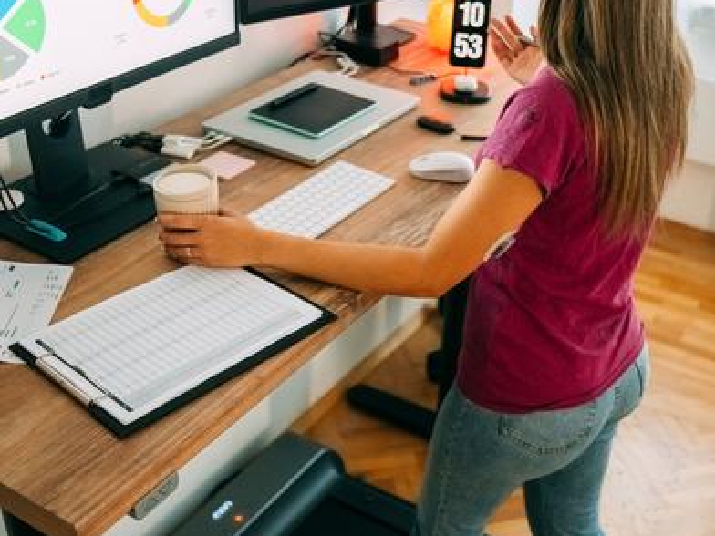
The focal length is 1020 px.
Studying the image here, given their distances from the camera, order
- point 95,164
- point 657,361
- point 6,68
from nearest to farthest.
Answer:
point 6,68 < point 95,164 < point 657,361

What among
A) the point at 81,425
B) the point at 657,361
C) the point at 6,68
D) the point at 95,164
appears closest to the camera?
the point at 81,425

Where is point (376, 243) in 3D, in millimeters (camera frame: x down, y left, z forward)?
(-36, -28, 1488)

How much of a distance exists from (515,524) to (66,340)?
1316mm

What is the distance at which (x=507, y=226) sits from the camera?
1225 mm

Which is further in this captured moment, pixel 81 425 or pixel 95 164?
pixel 95 164

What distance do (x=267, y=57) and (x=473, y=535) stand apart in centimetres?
110

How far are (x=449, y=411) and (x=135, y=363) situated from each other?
497mm

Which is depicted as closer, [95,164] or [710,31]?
[95,164]

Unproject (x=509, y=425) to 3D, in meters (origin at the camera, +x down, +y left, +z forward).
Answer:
(0.22, -0.21, 1.41)

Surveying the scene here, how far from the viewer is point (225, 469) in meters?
2.29

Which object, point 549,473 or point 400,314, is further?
point 400,314

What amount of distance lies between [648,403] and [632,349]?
4.01ft

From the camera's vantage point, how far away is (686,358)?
9.19 ft

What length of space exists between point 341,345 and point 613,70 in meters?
1.51

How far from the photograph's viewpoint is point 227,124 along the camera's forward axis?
5.97ft

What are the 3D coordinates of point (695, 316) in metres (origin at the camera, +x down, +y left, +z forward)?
(0.14, -0.99, 2.97)

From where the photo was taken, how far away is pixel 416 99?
197 cm

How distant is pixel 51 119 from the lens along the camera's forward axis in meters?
1.53

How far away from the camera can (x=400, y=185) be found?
5.45ft

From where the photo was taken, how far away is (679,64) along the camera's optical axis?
1.25 m

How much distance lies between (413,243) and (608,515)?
111 centimetres

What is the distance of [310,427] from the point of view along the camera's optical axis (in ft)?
8.31
